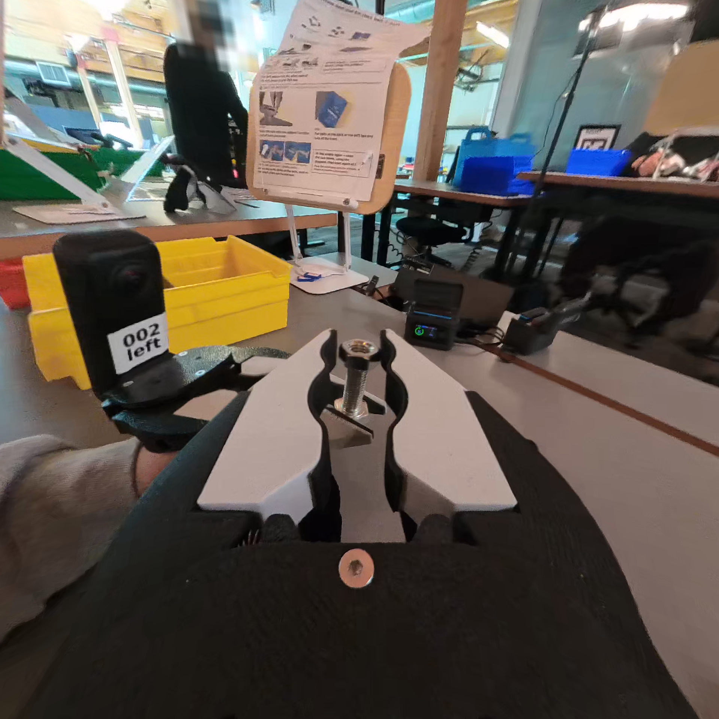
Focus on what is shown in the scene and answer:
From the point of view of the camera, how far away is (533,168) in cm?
311.3

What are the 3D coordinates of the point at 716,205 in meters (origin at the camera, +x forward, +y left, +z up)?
(1.077, -1.273, 0.551)

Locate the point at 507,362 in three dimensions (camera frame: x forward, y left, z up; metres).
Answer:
(0.446, -0.220, -0.005)

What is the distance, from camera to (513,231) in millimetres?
1825

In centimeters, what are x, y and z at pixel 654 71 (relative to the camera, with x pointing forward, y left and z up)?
(245.7, -240.5, 234.7)

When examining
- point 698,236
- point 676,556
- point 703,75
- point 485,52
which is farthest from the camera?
point 485,52

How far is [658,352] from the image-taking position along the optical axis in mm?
1850

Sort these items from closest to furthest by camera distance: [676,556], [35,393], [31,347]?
[676,556] → [35,393] → [31,347]

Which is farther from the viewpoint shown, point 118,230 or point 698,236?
point 698,236

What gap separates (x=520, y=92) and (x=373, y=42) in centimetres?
364.0

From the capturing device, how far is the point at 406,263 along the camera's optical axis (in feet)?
2.238

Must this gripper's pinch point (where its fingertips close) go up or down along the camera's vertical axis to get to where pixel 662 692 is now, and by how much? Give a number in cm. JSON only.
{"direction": "down", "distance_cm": 5.9}

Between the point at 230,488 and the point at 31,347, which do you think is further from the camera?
the point at 31,347

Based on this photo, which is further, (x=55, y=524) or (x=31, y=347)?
(x=31, y=347)

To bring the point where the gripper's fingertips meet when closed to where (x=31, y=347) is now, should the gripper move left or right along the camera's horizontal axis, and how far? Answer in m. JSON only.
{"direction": "left", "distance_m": 0.448}

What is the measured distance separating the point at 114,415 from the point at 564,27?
443.4 centimetres

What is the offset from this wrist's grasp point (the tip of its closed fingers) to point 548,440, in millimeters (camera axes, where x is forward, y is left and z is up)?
(172, -203, -100)

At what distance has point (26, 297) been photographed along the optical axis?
20.15 inches

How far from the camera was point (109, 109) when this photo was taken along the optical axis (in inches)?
180.80

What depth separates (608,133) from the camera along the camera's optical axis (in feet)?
6.119

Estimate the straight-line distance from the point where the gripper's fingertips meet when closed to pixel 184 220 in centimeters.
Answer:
66.8

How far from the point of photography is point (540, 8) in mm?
2764

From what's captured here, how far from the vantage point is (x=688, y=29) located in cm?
106.2

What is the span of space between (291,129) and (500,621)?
2.476ft

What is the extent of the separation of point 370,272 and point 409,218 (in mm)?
2218

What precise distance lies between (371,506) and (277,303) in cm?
31.8

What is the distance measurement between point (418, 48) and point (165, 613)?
20.339 feet
